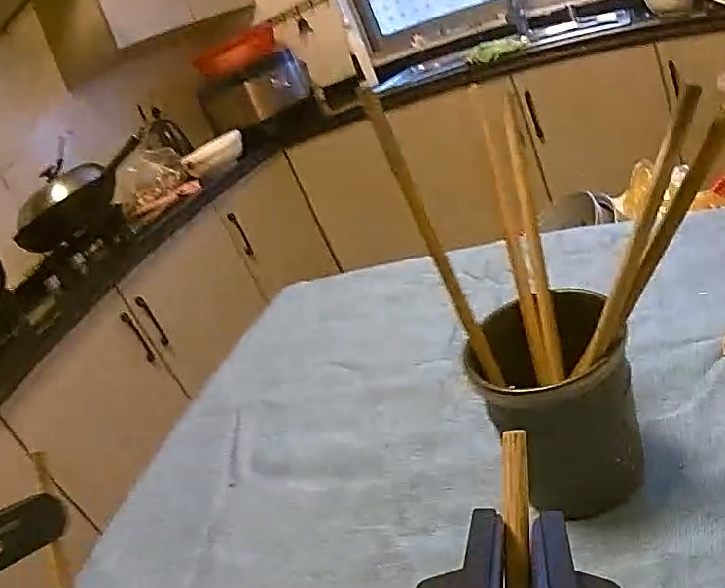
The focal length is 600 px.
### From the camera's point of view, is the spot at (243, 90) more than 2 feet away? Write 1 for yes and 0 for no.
1

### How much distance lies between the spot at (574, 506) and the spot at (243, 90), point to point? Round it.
About 5 feet

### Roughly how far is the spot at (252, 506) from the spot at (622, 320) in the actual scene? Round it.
About 1 foot

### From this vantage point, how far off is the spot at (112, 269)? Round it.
About 4 feet

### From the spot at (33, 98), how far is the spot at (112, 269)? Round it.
About 3 feet

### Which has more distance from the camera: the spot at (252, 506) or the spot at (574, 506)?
The spot at (252, 506)

